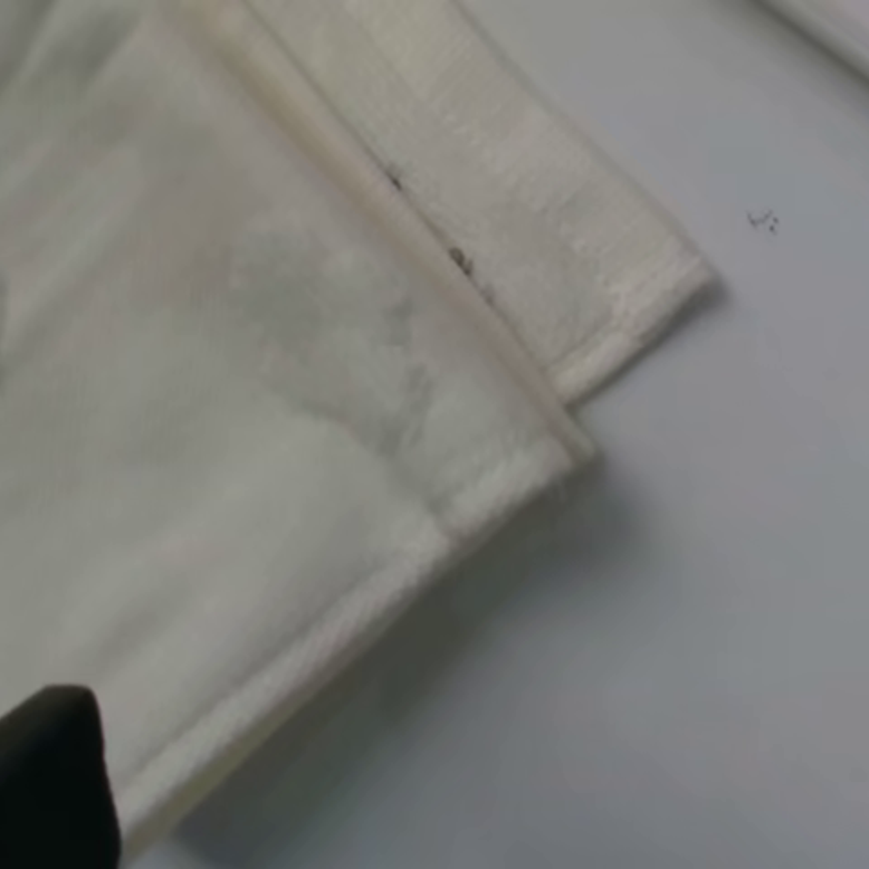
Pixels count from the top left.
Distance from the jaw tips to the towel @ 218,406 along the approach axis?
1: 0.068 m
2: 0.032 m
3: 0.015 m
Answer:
1
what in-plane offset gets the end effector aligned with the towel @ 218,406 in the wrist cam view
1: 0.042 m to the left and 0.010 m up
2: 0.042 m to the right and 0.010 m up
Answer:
1
